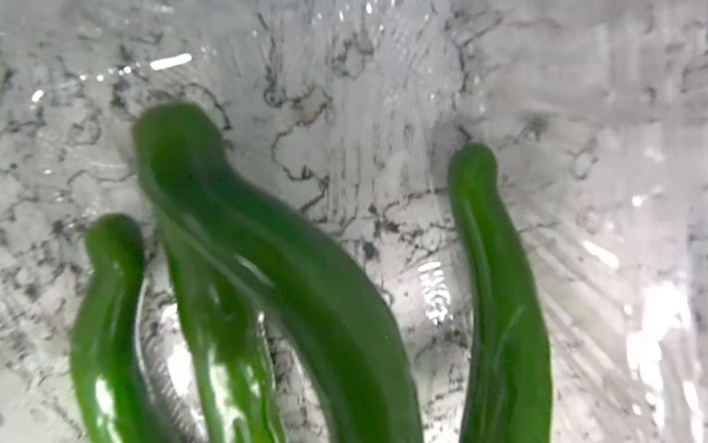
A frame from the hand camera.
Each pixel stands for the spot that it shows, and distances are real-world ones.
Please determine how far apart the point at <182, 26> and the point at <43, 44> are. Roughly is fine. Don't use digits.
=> Twenty-nine millimetres
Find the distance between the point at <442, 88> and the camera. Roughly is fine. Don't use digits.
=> One hundred twenty-four millimetres
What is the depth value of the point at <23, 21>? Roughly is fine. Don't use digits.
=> One hundred twenty millimetres
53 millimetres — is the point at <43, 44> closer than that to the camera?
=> Nope
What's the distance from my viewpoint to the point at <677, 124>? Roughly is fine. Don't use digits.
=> One hundred twenty-seven millimetres
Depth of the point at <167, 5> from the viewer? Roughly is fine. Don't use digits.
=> One hundred nineteen millimetres
